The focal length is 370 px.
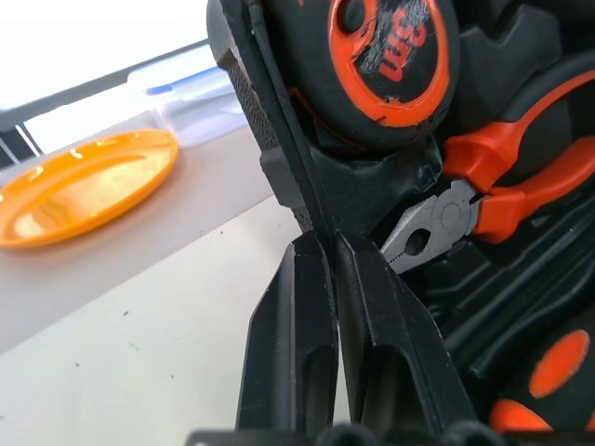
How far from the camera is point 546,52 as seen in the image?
0.129 m

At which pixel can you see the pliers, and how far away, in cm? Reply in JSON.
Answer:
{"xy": [465, 209], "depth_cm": 13.2}

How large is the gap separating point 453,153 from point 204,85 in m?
0.317

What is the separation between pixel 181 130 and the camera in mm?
401

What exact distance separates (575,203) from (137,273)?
0.810 feet

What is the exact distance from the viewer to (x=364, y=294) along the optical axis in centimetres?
6.9

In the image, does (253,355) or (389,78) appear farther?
(389,78)

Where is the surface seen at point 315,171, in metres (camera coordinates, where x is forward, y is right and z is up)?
(0.096, 0.005, 0.014)

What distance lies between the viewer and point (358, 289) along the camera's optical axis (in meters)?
0.070

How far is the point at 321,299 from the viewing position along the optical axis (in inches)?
2.67

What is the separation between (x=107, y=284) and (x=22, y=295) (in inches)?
2.71

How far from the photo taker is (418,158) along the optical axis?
0.124 meters

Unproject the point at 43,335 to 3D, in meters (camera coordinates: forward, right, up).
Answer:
(0.221, -0.154, -0.068)

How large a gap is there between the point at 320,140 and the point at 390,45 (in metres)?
0.031

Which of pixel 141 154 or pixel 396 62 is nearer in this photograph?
pixel 396 62

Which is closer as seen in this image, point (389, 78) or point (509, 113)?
point (389, 78)

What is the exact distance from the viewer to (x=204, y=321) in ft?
0.655

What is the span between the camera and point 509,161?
0.127m
